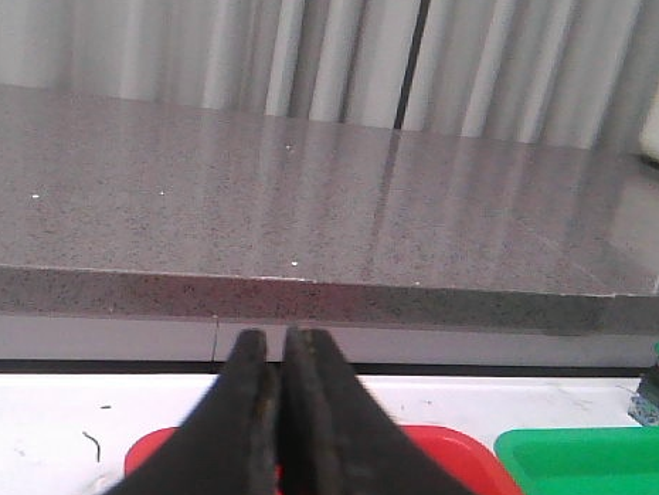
1. Depth estimate for the surface at (447, 402), please. I need it in cm. Round it.
64 cm
2. How much extra distance from the camera does the surface at (329, 115) have compared with the surface at (534, 475)? I need it in cm. Round it.
71 cm
3. Let me know the depth of the surface at (322, 112). I need it in cm. Round it.
126 cm
